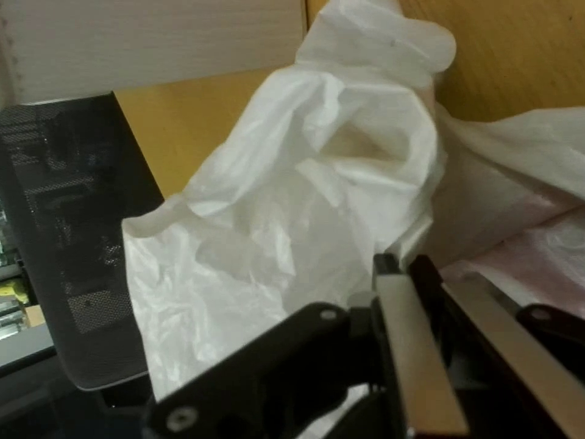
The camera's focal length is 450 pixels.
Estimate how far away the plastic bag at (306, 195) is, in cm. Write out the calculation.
True size ≈ 18.9 cm
Opposite edges: (148, 365), (453, 40)
Apparent size = √((453 − 148)² + (365 − 40)²) = 446 px
Distance = focal length × true size / apparent size = 450 × 18.9 / 446 = 19.1 cm
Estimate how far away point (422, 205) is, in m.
0.149
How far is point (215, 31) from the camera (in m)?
0.228
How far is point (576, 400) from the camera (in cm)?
7.9
